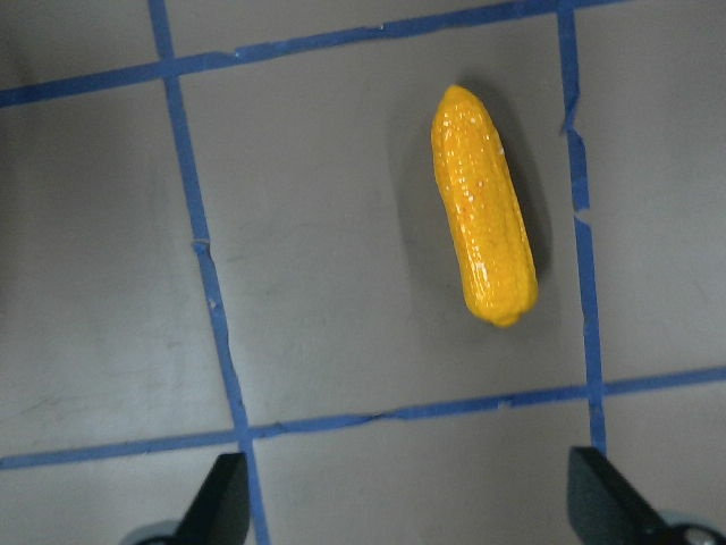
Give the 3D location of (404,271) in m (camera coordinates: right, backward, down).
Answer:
(0.022, -0.332, 0.002)

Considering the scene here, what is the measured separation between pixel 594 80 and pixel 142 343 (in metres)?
0.327

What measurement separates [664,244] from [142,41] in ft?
1.114

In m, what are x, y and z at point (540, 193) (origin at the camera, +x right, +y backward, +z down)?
(0.105, -0.321, -0.046)

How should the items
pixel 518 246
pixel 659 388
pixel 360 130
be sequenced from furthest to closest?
pixel 659 388
pixel 360 130
pixel 518 246

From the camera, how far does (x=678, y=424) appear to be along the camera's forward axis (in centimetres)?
34.7

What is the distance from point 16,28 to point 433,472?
383mm

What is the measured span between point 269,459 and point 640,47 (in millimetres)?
349

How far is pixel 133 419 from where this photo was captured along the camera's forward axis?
356mm

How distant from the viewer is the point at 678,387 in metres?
0.342

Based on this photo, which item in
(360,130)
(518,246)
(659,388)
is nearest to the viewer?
(518,246)

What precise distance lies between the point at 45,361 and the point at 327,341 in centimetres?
19.0

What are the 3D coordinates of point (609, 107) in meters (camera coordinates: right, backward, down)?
(0.142, -0.311, -0.096)

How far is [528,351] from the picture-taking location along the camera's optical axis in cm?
34.0

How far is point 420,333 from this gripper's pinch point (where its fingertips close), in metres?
0.182

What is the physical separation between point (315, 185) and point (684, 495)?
0.324 metres

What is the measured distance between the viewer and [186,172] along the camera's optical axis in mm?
324

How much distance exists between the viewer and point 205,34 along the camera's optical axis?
0.308 m

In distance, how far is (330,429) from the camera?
0.354 m

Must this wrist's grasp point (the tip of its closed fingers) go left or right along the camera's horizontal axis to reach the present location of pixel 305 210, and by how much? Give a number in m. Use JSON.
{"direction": "left", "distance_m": 0.051}

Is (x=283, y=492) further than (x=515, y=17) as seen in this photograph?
Yes

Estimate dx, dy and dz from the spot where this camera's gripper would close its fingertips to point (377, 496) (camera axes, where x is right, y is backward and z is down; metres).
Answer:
(-0.006, -0.203, 0.097)

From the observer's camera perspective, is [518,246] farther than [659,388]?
No

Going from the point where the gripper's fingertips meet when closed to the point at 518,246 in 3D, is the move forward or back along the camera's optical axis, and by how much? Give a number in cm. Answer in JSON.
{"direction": "forward", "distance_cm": 13.2}

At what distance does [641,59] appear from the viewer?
305 millimetres

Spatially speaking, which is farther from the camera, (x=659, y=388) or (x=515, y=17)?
(x=659, y=388)

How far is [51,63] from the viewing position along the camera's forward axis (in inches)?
12.33
